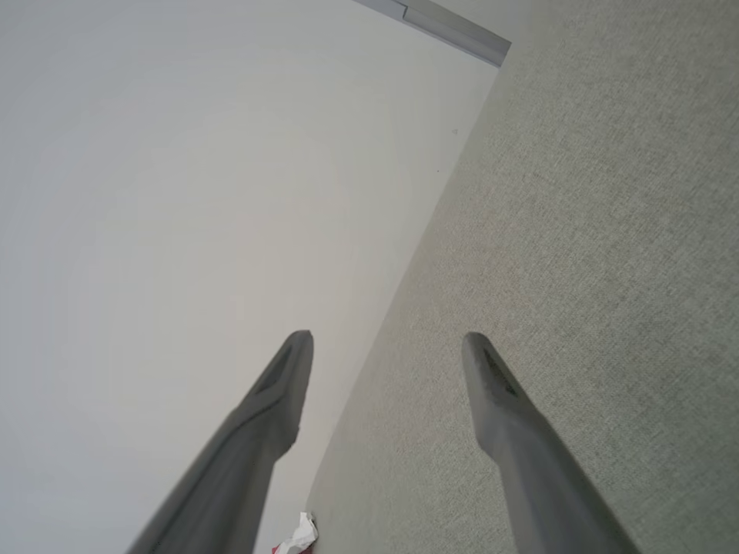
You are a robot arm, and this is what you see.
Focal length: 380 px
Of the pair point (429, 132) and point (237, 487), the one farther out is point (429, 132).
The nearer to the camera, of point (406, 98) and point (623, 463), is point (623, 463).
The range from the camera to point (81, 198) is 585 mm.
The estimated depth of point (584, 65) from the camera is 224 mm.
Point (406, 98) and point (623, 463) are 542 mm apart.
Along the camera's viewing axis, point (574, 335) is 177 mm out.
